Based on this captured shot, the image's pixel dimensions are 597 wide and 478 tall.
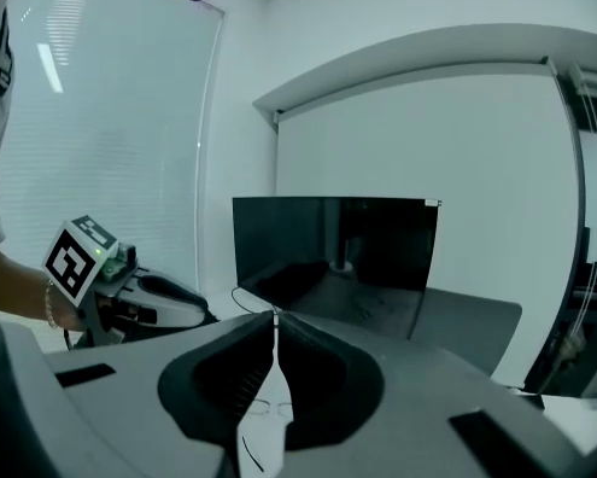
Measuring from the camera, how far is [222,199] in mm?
849

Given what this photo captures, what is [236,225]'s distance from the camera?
26.99 inches

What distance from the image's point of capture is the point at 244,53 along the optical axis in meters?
0.745

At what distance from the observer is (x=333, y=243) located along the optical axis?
45.5 cm

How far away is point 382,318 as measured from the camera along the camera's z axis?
0.411m

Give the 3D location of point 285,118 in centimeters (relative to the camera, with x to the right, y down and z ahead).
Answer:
(-6.2, -69.0, 92.5)

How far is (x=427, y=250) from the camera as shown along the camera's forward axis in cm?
33.5

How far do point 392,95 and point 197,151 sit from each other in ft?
2.949

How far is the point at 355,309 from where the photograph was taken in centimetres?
45.2

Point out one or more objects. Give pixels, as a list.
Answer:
- glasses (267, 407)

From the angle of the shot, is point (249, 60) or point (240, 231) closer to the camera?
point (240, 231)

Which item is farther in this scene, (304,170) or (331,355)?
(304,170)

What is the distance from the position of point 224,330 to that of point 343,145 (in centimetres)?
83.9

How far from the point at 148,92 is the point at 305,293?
103.7cm

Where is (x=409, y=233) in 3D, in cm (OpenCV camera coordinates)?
(22.5, -0.8, 35.0)

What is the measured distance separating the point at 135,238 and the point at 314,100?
3.530 feet

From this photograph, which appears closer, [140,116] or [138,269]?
[138,269]

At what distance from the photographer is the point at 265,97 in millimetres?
804
